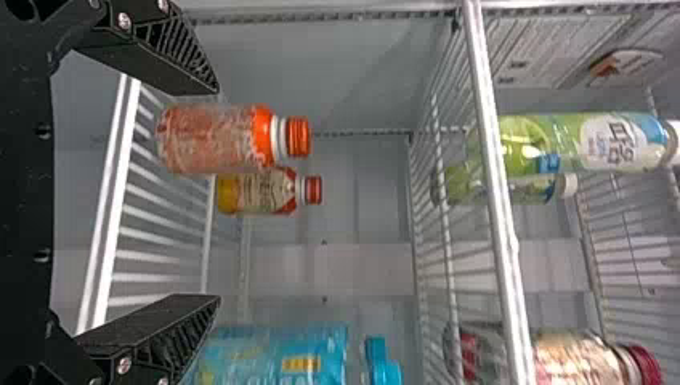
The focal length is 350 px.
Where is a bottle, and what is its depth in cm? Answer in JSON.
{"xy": [218, 140], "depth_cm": 29.7}
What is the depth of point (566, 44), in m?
0.389
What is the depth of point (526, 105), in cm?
52.2
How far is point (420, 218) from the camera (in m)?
0.573
